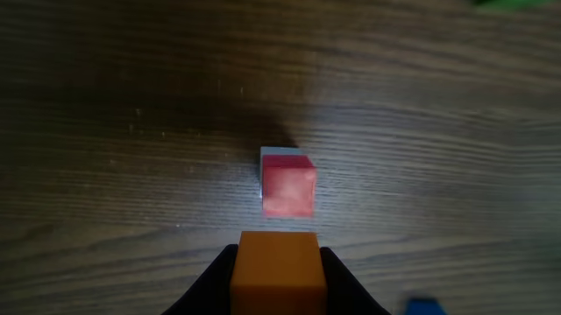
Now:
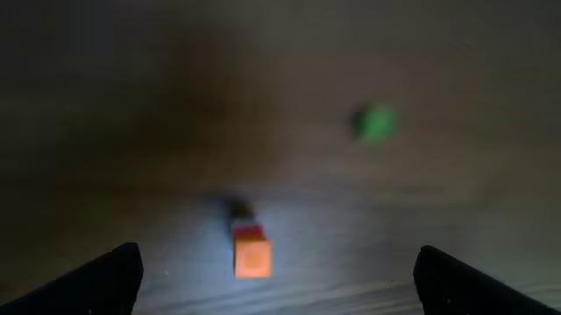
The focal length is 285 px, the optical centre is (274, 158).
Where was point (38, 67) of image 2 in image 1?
out of view
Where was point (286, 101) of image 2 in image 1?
out of view
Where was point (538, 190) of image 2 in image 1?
out of view
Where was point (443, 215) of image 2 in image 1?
out of view
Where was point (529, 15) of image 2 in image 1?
out of view
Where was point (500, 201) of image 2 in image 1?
out of view
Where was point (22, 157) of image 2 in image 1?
out of view
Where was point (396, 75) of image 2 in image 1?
out of view
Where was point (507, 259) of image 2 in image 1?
out of view
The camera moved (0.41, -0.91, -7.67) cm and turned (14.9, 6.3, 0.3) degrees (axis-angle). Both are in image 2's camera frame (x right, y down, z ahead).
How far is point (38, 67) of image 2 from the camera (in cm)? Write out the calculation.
In image 1: out of view, so can't triangulate
Estimated depth: about 23.2 cm
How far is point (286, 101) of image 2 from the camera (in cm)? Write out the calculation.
In image 1: out of view, so can't triangulate
Estimated depth: about 26.7 cm
